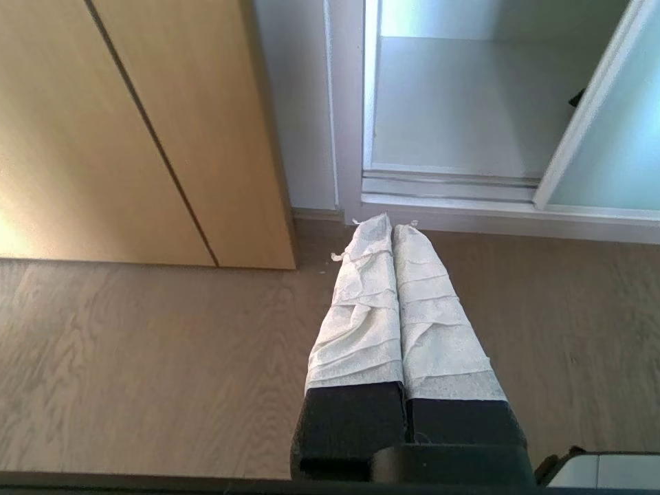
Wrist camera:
Quick one: depth of the spot at pixel (418, 46)?
(A) 57.2cm (B) 228.2cm (C) 114.2cm (D) 28.6cm
Answer: (C) 114.2cm
What is the depth value of the spot at pixel (597, 369)?
(A) 74.1cm (B) 33.8cm
Answer: (A) 74.1cm
How far does the camera sit from the spot at pixel (168, 407)?
(A) 73.0cm (B) 264.9cm (C) 38.3cm (D) 139.1cm
Answer: (A) 73.0cm
Estimate depth: the spot at pixel (9, 103).
(A) 55.8cm (B) 11.8cm (C) 25.7cm
Answer: (A) 55.8cm
Which sits in front relative to the camera, the spot at pixel (25, 99) or the spot at pixel (56, 251)?
(A) the spot at pixel (25, 99) (B) the spot at pixel (56, 251)
Answer: (A) the spot at pixel (25, 99)
what is distance of the spot at pixel (634, 278) to the camera
(A) 83.8cm (B) 47.9cm
Answer: (A) 83.8cm
How far apart, point to point, are the spot at pixel (56, 251) and the spot at pixel (634, 278)?
(A) 74.9cm (B) 110.4cm (C) 50.8cm
Answer: (B) 110.4cm
Distance of the spot at pixel (597, 369) relative to the spot at pixel (418, 46)?
(A) 86.1cm (B) 33.5cm (C) 53.7cm (D) 138.0cm
Answer: (A) 86.1cm
